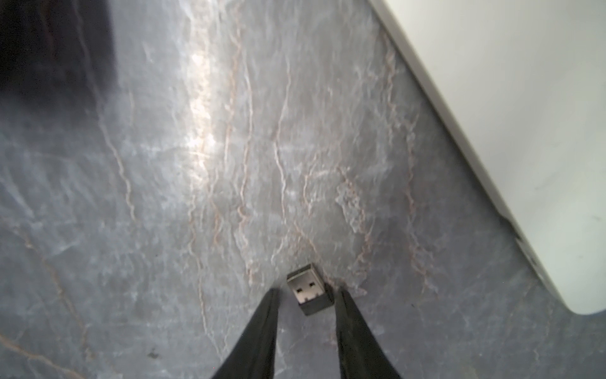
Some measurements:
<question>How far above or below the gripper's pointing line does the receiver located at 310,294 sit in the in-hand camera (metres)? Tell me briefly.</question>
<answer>0.008 meters up relative to the gripper axis.</answer>
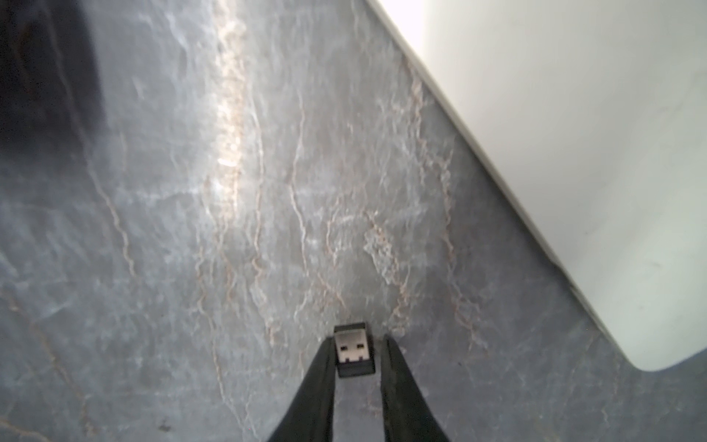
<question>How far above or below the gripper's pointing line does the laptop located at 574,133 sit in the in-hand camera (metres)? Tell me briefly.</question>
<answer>0.078 meters up relative to the gripper axis.</answer>
